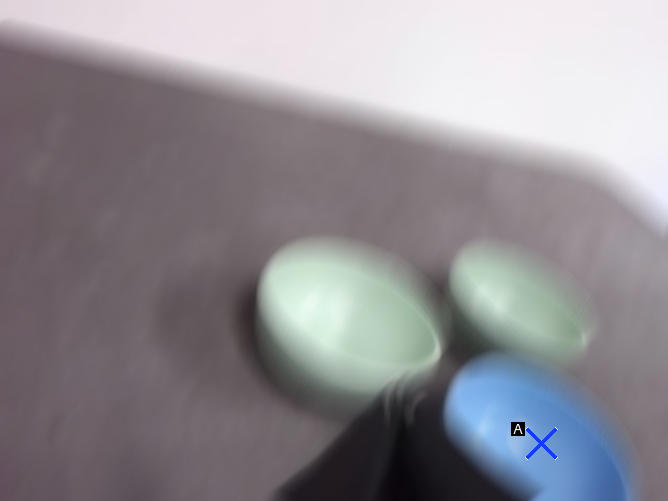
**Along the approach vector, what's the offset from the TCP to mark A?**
0.285 m

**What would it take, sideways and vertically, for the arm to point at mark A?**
0.105 m to the right, 0.208 m down

